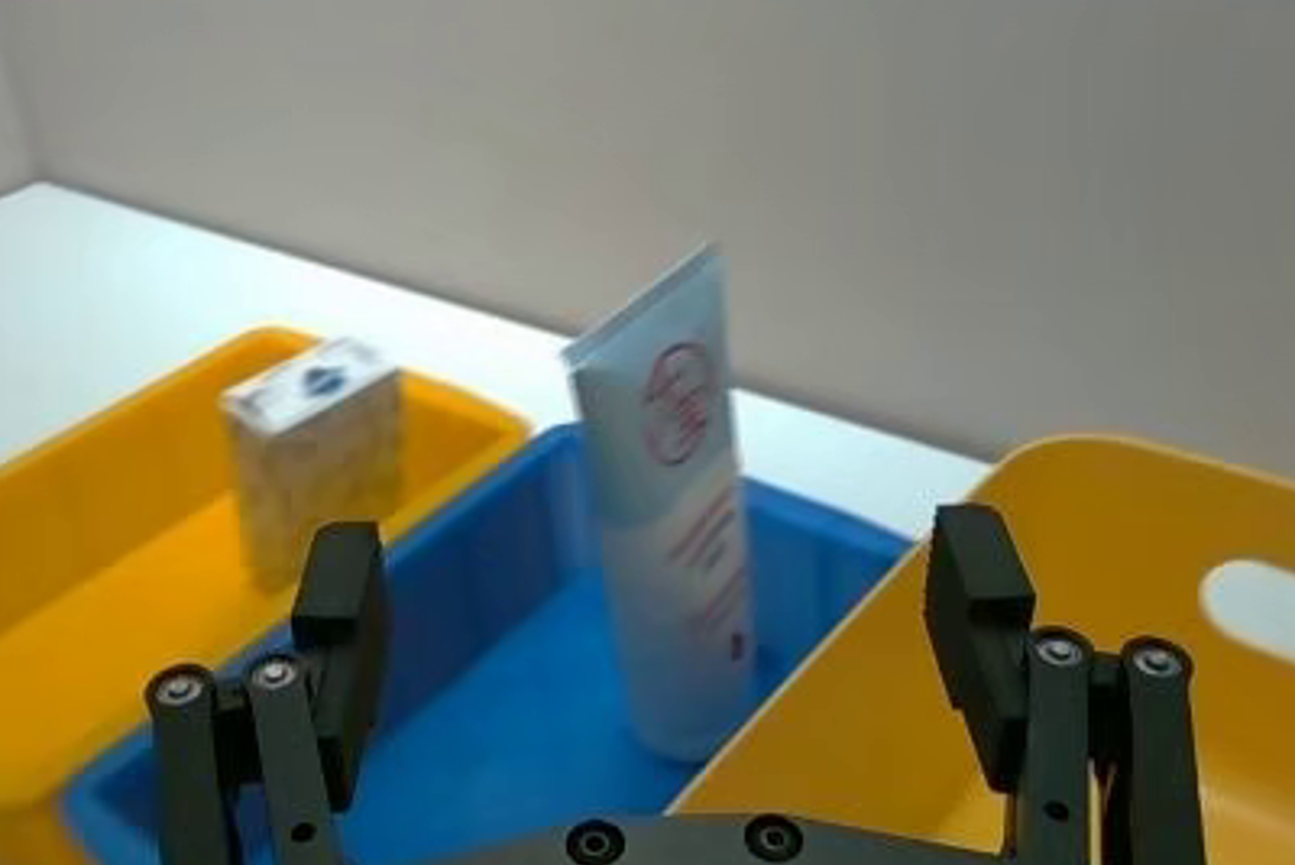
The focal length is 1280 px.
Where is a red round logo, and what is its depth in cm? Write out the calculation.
Position in the image: (678, 387)
Opposite edges: (678, 345), (678, 461)
Size in the image = 461 − 345 = 116 px
Real size ≈ 3.4 cm
Depth = focal length × real size ÷ size in the image = 1280 × 3.4 ÷ 116 = 37.5 cm
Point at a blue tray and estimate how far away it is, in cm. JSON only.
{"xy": [506, 727], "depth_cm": 46.4}
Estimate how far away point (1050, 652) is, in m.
0.15
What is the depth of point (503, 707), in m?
0.47
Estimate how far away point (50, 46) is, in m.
0.88
